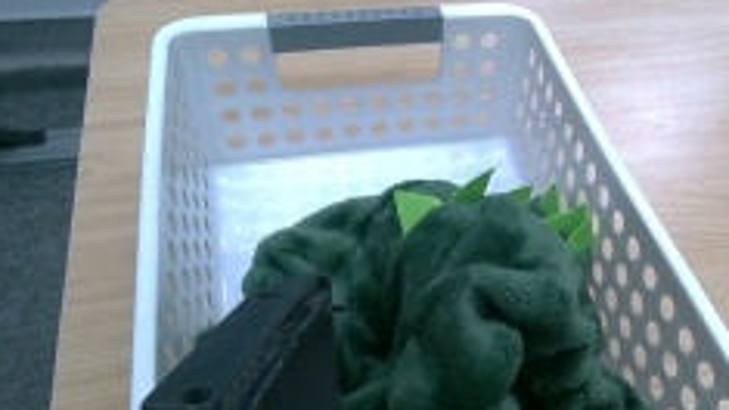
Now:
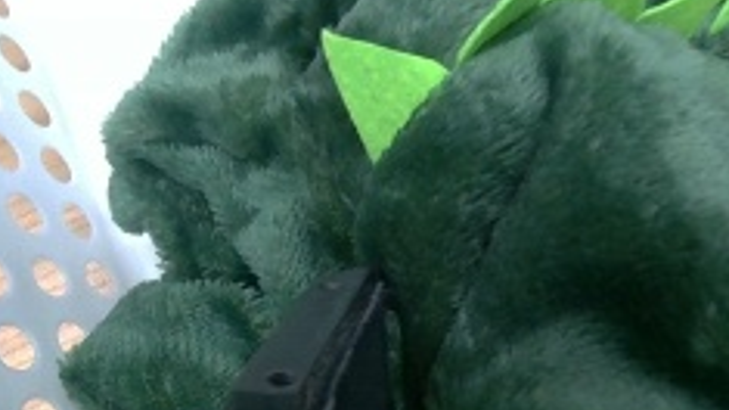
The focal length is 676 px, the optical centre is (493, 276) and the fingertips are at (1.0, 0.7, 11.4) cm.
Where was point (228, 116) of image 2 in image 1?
[325, 247]
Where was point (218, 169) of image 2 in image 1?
[310, 270]
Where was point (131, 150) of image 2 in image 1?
[271, 253]
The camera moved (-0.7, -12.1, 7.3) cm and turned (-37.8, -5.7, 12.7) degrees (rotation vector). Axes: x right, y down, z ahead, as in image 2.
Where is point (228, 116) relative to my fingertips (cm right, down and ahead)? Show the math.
In image 1: (325, 247)
Lens distortion: small
Corrected for the turn = (325, 247) rotated by (37.8, 5.7, -12.7) degrees = (299, -237)
Parallax in y = -237 − 116 = -353 px
Pixels from centre = -237 − 276 = -513 px
Depth = (focal length × move down − pixels from centre × move ahead) ÷ parallax = (676 × (-12.1) − (-513) × 7.3) ÷ (-353) = (-8179.6 − (-3744.9)) ÷ (-353) = -4434.7 ÷ (-353) = 12.6 cm
Right of the camera = (x − centre x) × depth ÷ focal length = (228 − 493) × 12.6 ÷ 676 = -4.9 cm
Down from the camera = (y − centre y) × depth ÷ focal length = (116 − 276) × 12.6 ÷ 676 = -3.0 cm
From the fingertips = (right, down, depth) − fingertips = (-4.9, -3.0, 12.6) − (1.0, 0.7, 11.4) = (-5.9, -3.7, 1.2) cm
Would the fingertips close on that exact spot? no
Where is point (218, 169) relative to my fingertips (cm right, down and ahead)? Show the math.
In image 1: (310, 270)
Lens distortion: small
Corrected for the turn = (310, 270) rotated by (37.8, 5.7, -12.7) degrees = (293, -197)
Parallax in y = -197 − 169 = -366 px
Pixels from centre = -197 − 276 = -473 px
Depth = (focal length × move down − pixels from centre × move ahead) ÷ parallax = (676 × (-12.1) − (-473) × 7.3) ÷ (-366) = (-8179.6 − (-3452.9)) ÷ (-366) = -4726.7 ÷ (-366) = 12.9 cm
Right of the camera = (x − centre x) × depth ÷ focal length = (218 − 493) × 12.9 ÷ 676 = -5.2 cm
Down from the camera = (y − centre y) × depth ÷ focal length = (169 − 276) × 12.9 ÷ 676 = -2.0 cm
From the fingertips = (right, down, depth) − fingertips = (-5.2, -2.0, 12.9) − (1.0, 0.7, 11.4) = (-6.2, -2.7, 1.5) cm
Would the fingertips close on that exact spot? no
